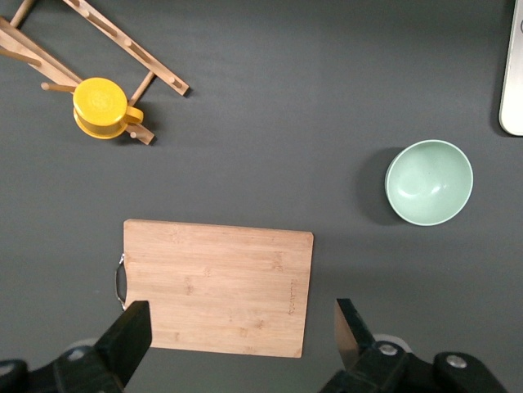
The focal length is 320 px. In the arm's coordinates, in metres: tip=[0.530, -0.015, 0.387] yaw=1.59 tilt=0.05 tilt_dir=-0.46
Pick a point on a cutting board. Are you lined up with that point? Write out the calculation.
Cutting board: pixel (225, 288)
Going straight down, the gripper lands at: (263, 205)
Offset right in the image ~ -0.070 m
Offset up in the image ~ -0.148 m
Image right, in the arm's axes = (cos(yaw), sin(yaw)) = (cos(1.59), sin(1.59)) = (-0.019, 1.000)
Image up, in the arm's axes = (-sin(yaw), cos(yaw)) = (-1.000, -0.019)
Move = offset right * image right + offset up * image up = -0.070 * (-0.019, 1.000) + (-0.148) * (-1.000, -0.019) = (0.149, -0.067) m
Goal = tip + move = (0.530, -0.015) + (0.149, -0.067) = (0.679, -0.082) m
Distance to move = sqrt(0.149**2 + (-0.067)**2) = 0.163 m
Lined up (within 0.02 m)? 0.163 >= 0.02, so no
